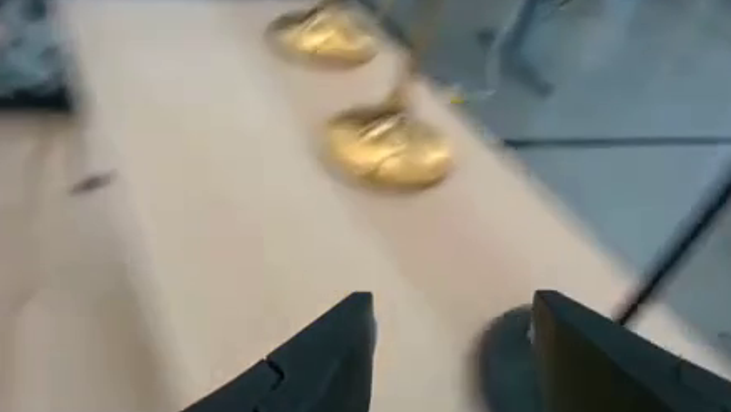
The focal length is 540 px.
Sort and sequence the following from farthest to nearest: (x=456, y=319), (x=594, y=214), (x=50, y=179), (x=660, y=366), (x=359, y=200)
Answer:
(x=594, y=214) > (x=50, y=179) > (x=359, y=200) > (x=456, y=319) > (x=660, y=366)

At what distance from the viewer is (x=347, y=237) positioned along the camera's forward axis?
22.3cm

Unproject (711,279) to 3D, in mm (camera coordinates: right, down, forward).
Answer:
(1316, 279, 1951)

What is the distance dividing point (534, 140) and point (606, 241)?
58.0 cm

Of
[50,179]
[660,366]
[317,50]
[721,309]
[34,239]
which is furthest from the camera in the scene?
[721,309]

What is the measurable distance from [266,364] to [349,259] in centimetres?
14.1

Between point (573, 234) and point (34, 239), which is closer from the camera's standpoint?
point (573, 234)

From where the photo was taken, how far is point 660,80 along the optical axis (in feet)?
10.503

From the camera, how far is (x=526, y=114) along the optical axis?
2513 millimetres

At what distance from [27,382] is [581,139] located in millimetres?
2513

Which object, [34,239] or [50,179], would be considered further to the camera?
[50,179]

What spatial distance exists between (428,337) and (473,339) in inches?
0.68

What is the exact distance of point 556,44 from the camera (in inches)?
128.72

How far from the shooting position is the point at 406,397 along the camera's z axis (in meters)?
0.171

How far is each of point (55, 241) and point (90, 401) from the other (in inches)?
5.08

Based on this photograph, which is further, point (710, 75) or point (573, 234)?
point (710, 75)

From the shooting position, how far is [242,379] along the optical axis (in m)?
0.069

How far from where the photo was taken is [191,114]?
0.268 m

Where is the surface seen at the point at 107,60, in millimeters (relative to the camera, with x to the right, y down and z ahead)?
(-133, -75, 289)

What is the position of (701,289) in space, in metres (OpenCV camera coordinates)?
(1.242, 0.308, 1.898)

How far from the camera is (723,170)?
2.609 metres

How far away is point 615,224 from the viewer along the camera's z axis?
2.090 meters

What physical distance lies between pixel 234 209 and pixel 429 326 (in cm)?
9.2
